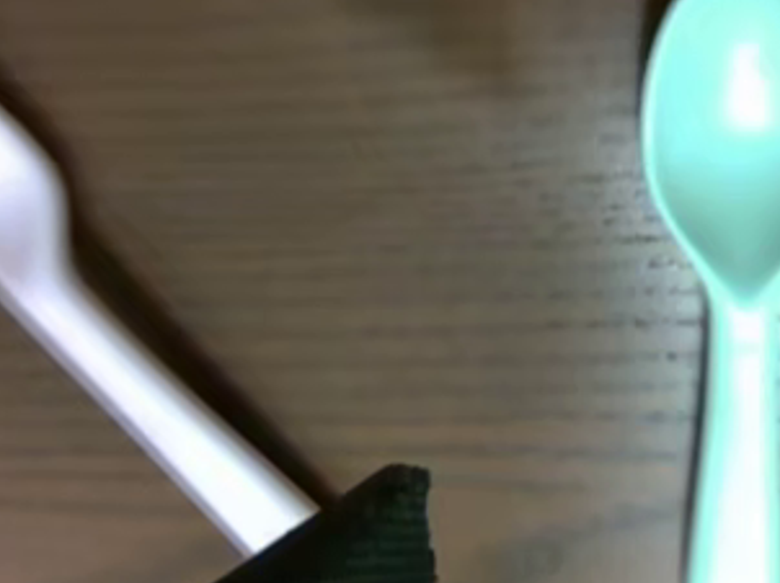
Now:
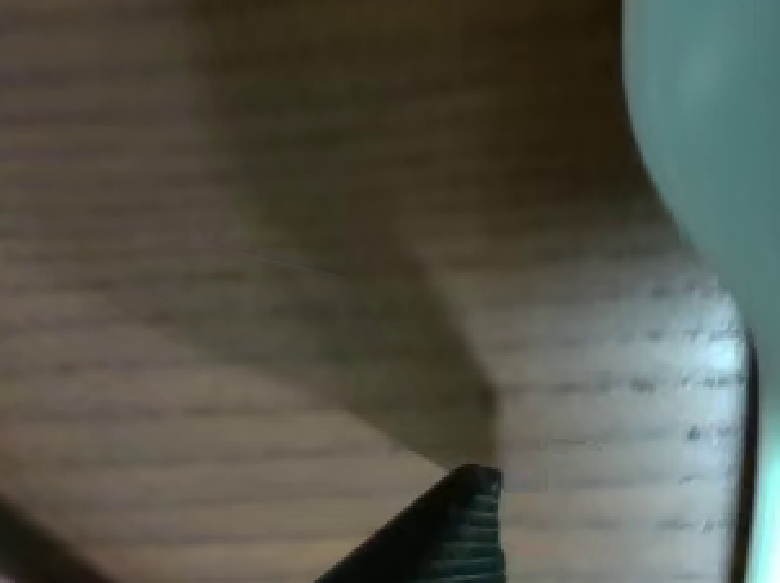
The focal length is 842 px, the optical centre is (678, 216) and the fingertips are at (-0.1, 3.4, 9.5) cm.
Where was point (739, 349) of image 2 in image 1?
[699, 302]
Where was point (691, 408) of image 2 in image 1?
[670, 339]
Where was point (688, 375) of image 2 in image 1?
[668, 317]
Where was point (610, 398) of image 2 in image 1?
[620, 329]
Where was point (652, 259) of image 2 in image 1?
[650, 245]
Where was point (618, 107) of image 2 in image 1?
[640, 159]
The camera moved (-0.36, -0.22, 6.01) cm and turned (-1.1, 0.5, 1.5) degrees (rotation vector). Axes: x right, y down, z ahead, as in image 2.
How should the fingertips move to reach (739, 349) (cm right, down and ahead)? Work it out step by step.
Match in image 1: (699, 302)
Lens distortion: small
Without the rotation = (699, 302) rotated by (1.1, -0.5, -1.5) degrees = (694, 285)
Disparity in y = 285 - 349 = -64 px
Pixels from centre = 285 - 216 = 69 px
Depth = (focal length · move down - pixels from centre · move ahead) / disparity = (842 · (-0.22) - 69 · 6.01) / (-64) = (-185.24 - 414.69) / (-64) = -599.93 / (-64) = 9.4 cm
Right of the camera = (x - centre x) · depth / focal length = (739 - 678) · 9.4 / 842 = 0.7 cm
Down from the camera = (y - centre y) · depth / focal length = (349 - 216) · 9.4 / 842 = 1.5 cm
From the fingertips = (right, down, depth) - fingertips = (0.7, 1.5, 9.4) - (-0.1, 3.4, 9.5) = (0.8, -1.9, -0.1) cm
Is that point where the fingertips would close? maybe
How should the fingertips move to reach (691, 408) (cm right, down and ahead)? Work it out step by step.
Match in image 1: (670, 339)
Lens distortion: small
Without the rotation = (670, 339) rotated by (1.1, -0.5, -1.5) degrees = (666, 323)
Disparity in y = 323 - 408 = -85 px
Pixels from centre = 323 - 216 = 107 px
Depth = (focal length · move down - pixels from centre · move ahead) / disparity = (842 · (-0.22) - 107 · 6.01) / (-85) = (-185.24 - 643.07) / (-85) = -828.31 / (-85) = 9.7 cm
Right of the camera = (x - centre x) · depth / focal length = (691 - 678) · 9.7 / 842 = 0.1 cm
Down from the camera = (y - centre y) · depth / focal length = (408 - 216) · 9.7 / 842 = 2.2 cm
From the fingertips = (right, down, depth) - fingertips = (0.1, 2.2, 9.7) - (-0.1, 3.4, 9.5) = (0.2, -1.2, 0.2) cm
Is that point where the fingertips would close? maybe
